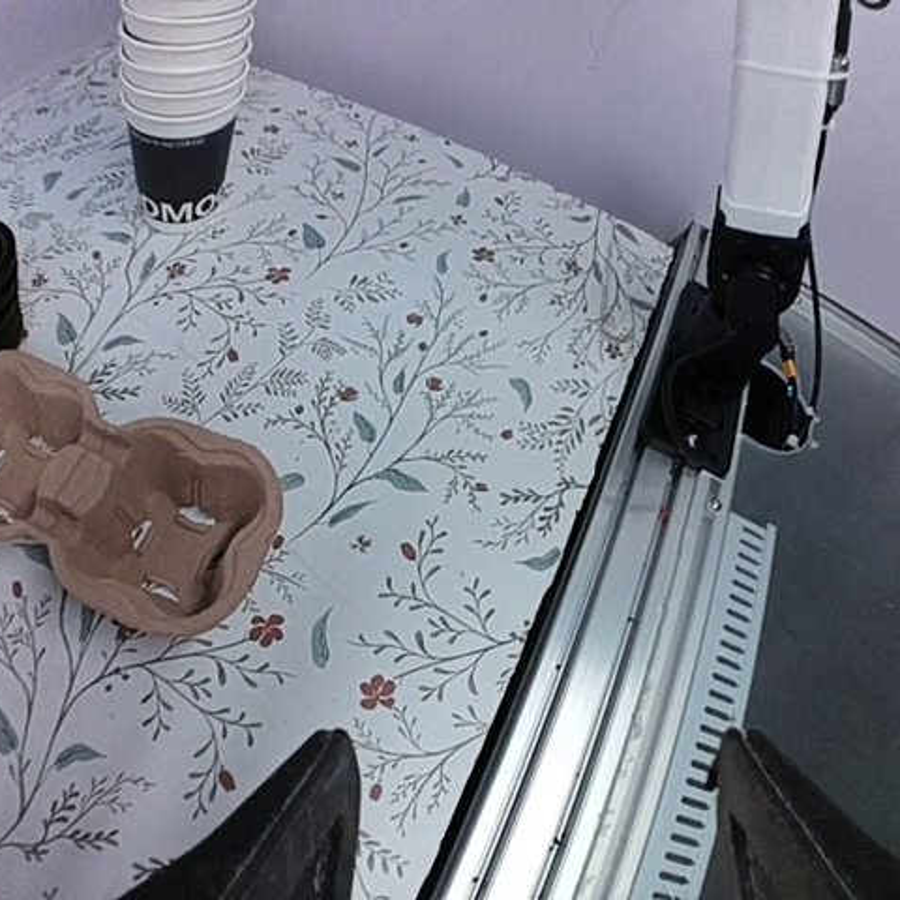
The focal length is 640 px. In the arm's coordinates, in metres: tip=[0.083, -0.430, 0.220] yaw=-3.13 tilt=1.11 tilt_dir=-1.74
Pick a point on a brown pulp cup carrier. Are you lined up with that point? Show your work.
Brown pulp cup carrier: at (156, 514)
Where the gripper would land if lowered straight down: (388, 811)
Offset right in the image ≈ -0.140 m
Offset up in the image ≈ 0.130 m
Image right, in the arm's axes = (cos(yaw), sin(yaw)) = (cos(-3.13), sin(-3.13)) = (-1.000, -0.012)
Image up, in the arm's axes = (-sin(yaw), cos(yaw)) = (0.012, -1.000)
Move = offset right × image right + offset up × image up = -0.140 × (-1.000, -0.012) + 0.130 × (0.012, -1.000) = (0.142, -0.128) m
New position = tip + move = (0.083, -0.430) + (0.142, -0.128) = (0.225, -0.558) m
Distance to move = √(0.142² + (-0.128)²) = 0.191 m
Lined up (within 0.02 m)? 0.191 ≥ 0.02, so no
